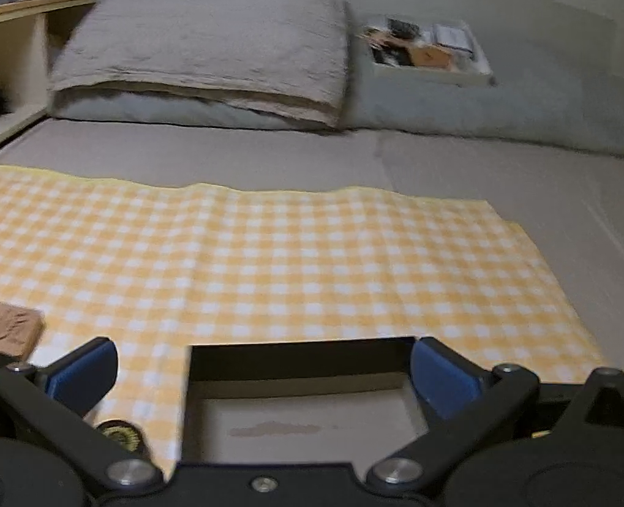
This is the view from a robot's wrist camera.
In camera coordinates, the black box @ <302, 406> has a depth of 40.9cm.
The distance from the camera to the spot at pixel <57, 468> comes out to 5.1cm.
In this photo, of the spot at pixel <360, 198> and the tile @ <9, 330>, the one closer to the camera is the tile @ <9, 330>.
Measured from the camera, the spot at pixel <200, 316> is 51.1cm away.
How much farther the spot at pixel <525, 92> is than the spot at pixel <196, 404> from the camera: 68.3cm.
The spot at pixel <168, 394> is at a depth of 40.8cm.
